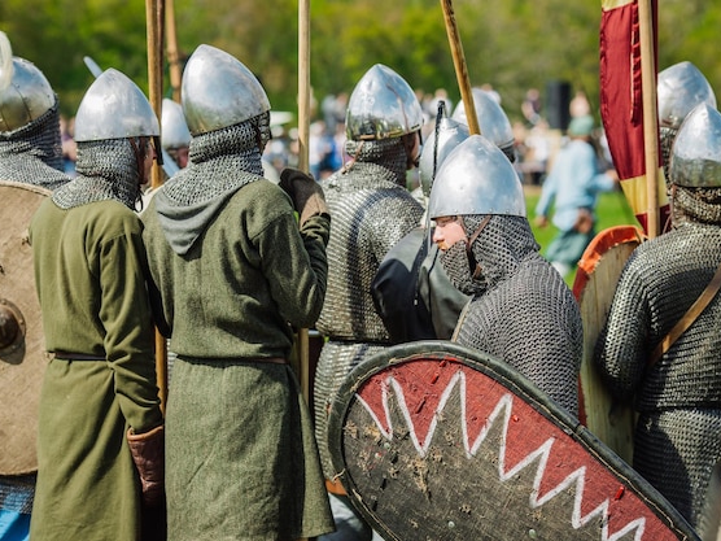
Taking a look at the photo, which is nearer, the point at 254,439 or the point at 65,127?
the point at 254,439

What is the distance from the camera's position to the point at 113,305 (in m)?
7.86

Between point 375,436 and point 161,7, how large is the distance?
3.32 m

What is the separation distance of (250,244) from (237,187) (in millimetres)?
234

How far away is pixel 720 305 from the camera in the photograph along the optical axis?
765cm

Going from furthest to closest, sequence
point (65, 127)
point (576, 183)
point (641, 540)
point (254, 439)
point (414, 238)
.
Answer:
point (65, 127), point (576, 183), point (414, 238), point (254, 439), point (641, 540)

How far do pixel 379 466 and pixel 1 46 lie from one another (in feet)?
10.9

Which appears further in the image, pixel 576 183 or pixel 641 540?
pixel 576 183

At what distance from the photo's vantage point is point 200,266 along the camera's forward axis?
300 inches

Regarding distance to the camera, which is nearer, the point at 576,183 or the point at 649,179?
the point at 649,179

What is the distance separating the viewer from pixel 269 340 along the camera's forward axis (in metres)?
7.64

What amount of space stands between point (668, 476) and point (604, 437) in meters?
0.53

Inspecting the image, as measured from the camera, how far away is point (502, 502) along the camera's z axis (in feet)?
21.1

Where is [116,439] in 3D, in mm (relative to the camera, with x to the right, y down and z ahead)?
(-826, 570, 8058)

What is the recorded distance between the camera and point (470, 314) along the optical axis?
7.20m

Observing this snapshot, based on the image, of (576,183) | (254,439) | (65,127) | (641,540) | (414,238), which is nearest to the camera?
(641,540)

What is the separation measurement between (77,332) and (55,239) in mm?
348

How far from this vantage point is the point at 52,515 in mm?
8104

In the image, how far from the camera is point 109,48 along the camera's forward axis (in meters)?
77.9

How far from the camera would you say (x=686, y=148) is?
26.1 feet

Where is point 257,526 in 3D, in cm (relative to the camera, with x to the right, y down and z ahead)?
(-33, 81, 758)

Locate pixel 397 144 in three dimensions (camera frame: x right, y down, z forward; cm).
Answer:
(16, -55, 1038)

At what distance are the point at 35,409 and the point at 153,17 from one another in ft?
5.44
